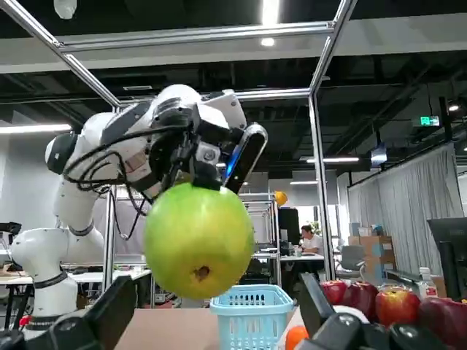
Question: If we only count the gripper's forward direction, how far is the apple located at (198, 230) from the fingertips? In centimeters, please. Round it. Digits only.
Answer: 4

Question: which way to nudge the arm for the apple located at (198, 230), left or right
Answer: left

